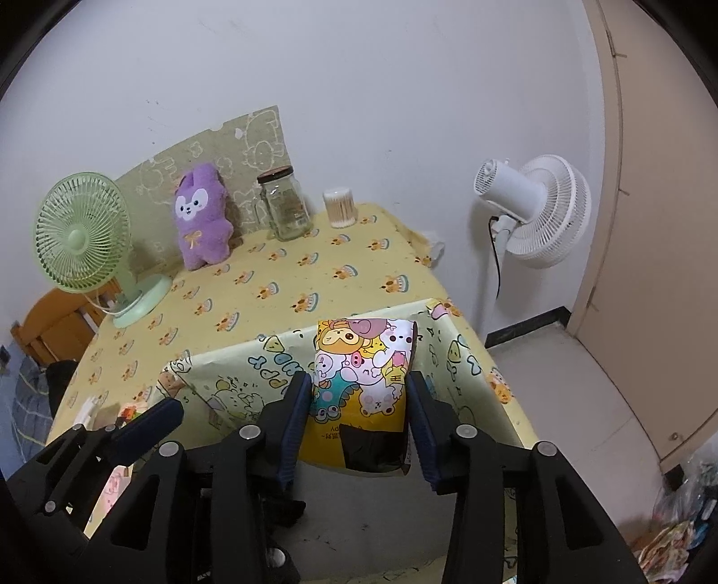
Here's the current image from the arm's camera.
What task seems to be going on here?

Picking up or moving a cartoon-print pack

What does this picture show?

A black gripper has a colourful cartoon-print pack between its fingers, in front of a table with a yellow patterned cover that holds a green fan, a purple plush toy and a glass jar, with a white fan standing near a door.

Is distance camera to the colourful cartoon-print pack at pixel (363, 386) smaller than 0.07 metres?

No.

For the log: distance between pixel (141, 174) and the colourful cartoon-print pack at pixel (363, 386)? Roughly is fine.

Roughly 0.70 metres.

